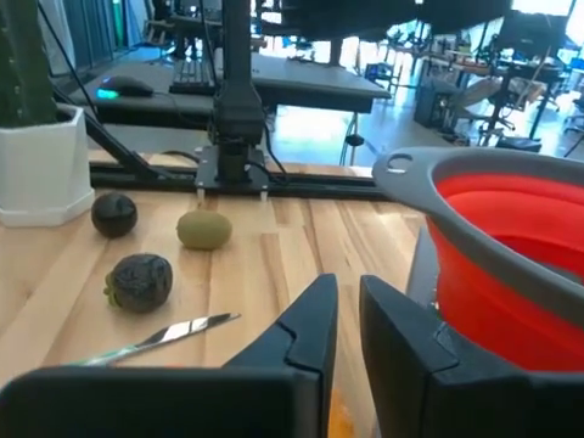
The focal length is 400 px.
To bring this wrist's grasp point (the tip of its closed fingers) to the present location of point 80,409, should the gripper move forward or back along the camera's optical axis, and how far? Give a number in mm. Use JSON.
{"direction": "back", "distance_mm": 73}

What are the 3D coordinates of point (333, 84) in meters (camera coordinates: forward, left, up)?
(1.044, -0.113, 0.356)

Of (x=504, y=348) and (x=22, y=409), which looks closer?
(x=22, y=409)

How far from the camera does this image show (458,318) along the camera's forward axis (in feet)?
0.623

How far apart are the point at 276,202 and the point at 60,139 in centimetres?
33.0

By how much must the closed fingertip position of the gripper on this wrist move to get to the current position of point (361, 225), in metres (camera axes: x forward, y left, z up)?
(0.548, -0.100, 0.008)

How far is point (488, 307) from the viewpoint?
16.3cm

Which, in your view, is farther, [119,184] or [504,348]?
[119,184]

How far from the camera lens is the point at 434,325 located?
2.86 inches

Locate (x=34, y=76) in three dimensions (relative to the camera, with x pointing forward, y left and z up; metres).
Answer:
(0.507, 0.317, 0.177)

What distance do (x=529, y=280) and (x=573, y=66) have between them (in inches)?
244.86

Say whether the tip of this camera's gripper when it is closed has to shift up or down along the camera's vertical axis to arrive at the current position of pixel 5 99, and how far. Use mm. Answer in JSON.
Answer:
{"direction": "up", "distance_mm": 165}

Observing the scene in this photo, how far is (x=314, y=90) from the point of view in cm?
100.8

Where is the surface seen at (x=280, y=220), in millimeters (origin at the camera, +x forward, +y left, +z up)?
(640, 17, -3)

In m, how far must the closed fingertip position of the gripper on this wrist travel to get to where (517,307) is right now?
0.083

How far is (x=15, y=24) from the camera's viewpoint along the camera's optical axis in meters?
0.474

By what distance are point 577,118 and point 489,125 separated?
1.392m

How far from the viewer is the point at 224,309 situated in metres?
0.442

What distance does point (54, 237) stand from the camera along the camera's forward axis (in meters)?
0.534

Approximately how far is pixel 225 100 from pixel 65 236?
301 mm

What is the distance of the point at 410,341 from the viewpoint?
6.6 centimetres

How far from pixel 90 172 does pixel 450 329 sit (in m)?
0.732

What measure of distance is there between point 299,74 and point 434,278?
0.959 m

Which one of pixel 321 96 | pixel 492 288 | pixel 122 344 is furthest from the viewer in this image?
pixel 321 96

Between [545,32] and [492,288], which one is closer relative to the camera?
[492,288]

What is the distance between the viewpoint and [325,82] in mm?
1067

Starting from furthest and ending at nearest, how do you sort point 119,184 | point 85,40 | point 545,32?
point 85,40 → point 545,32 → point 119,184
